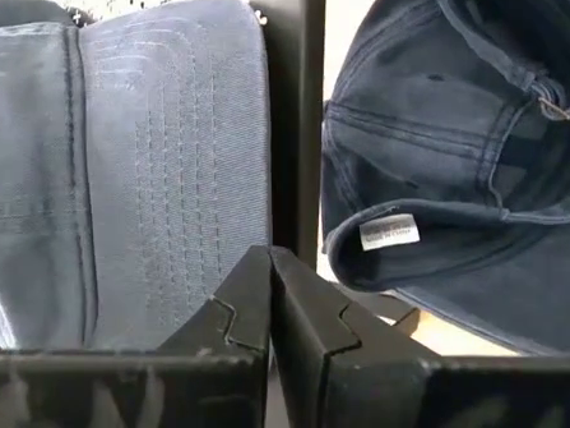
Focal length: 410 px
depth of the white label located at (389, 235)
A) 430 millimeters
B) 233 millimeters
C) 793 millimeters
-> B)
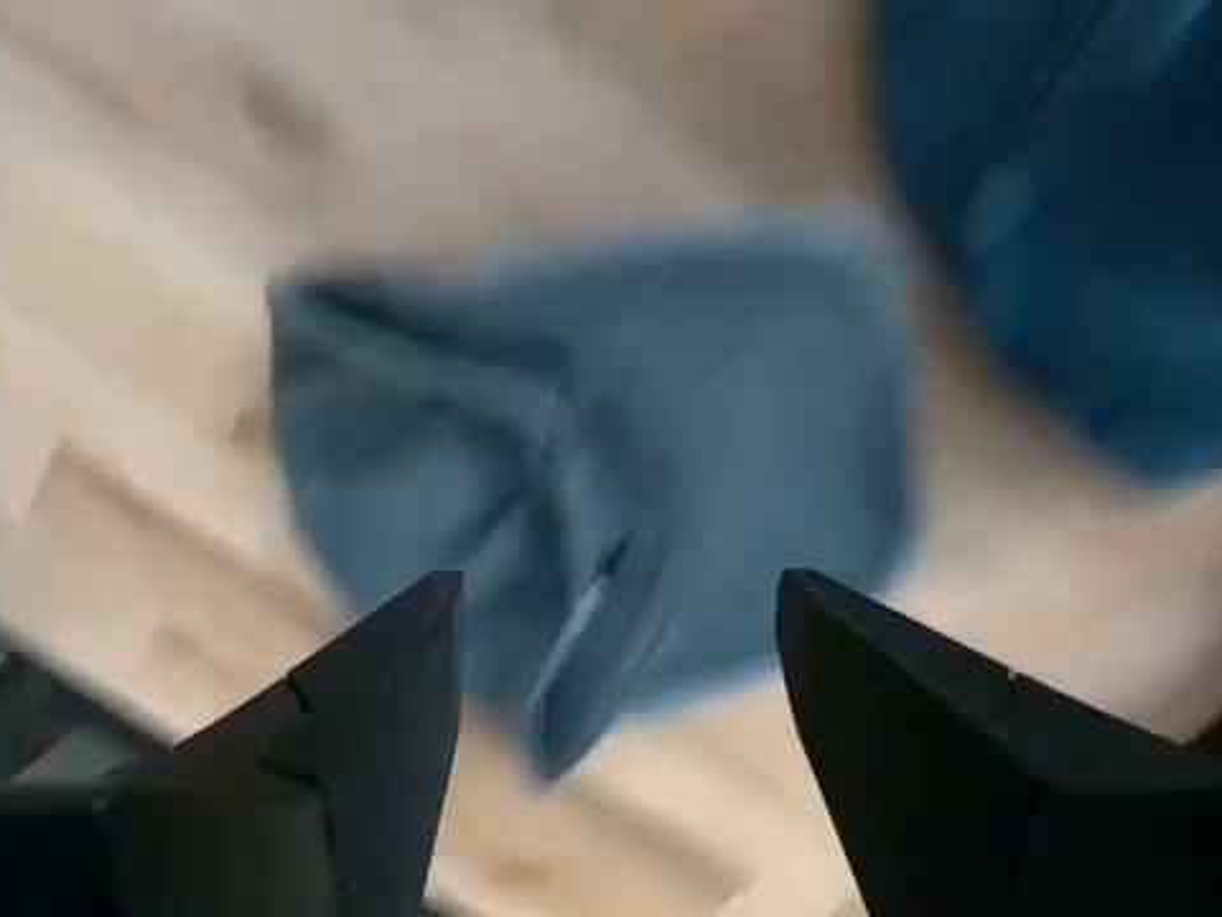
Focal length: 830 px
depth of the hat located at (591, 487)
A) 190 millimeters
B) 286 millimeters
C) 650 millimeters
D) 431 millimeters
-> B)
